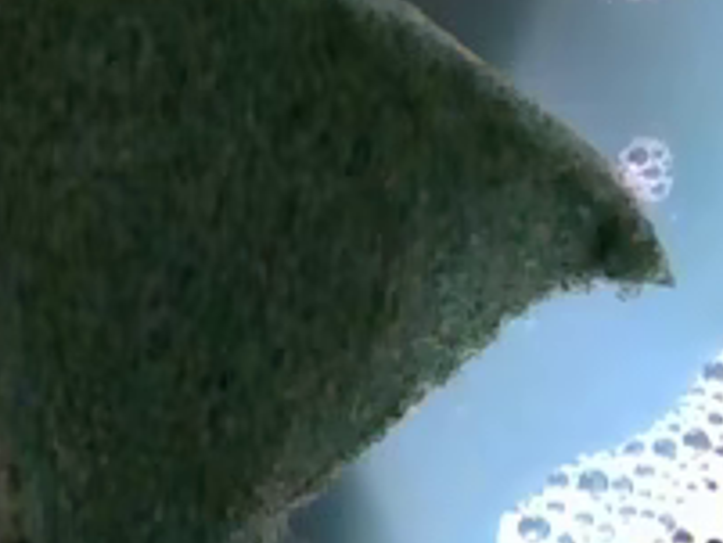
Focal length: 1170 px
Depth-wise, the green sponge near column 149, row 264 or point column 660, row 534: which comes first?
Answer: green sponge near column 149, row 264
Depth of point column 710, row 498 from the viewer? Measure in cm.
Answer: 14.1
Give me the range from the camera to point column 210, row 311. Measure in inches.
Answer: 3.2
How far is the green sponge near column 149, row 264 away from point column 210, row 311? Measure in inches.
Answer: 0.2
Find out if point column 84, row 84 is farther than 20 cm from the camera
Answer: no
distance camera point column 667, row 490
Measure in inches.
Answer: 5.5
